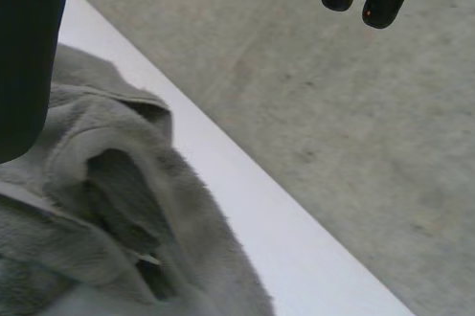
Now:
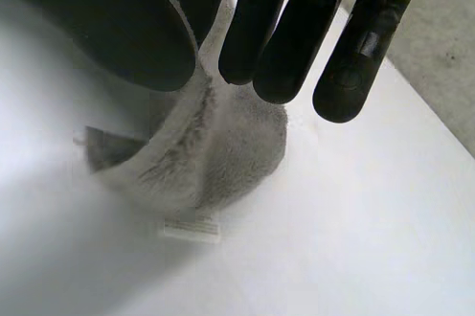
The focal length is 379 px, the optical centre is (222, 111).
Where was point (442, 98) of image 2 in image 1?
[308, 192]
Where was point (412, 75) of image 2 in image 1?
[277, 173]
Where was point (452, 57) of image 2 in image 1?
[309, 153]
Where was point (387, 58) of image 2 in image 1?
[252, 159]
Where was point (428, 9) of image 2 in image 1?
[280, 110]
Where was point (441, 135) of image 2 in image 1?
[314, 231]
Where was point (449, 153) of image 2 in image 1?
[324, 249]
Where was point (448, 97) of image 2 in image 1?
[312, 191]
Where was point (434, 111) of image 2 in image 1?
[303, 207]
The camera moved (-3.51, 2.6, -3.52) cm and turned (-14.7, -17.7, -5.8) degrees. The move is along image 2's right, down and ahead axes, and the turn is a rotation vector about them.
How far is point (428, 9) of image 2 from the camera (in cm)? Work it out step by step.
In image 1: (280, 110)
Lens distortion: small
Without the rotation = (280, 110) rotated by (14.7, 17.7, 5.8) degrees = (420, 18)
Shift in y = 18 - 9 = 9 px, too small to triangulate
Estimated depth ≈ 61.4 cm
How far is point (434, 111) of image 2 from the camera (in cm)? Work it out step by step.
In image 1: (303, 207)
Lens distortion: small
Without the rotation = (303, 207) rotated by (14.7, 17.7, 5.8) degrees = (427, 127)
Shift in y = 127 - 111 = 16 px
Pixels from centre = 127 - 111 = 16 px
Depth = (focal length · move down - pixels from centre · move ahead) / shift = (379 · 2.6 - 16 · (-3.52)) / 16 = (985.4 - (-56.32)) / 16 = 1041.72 / 16 = 65.1 cm
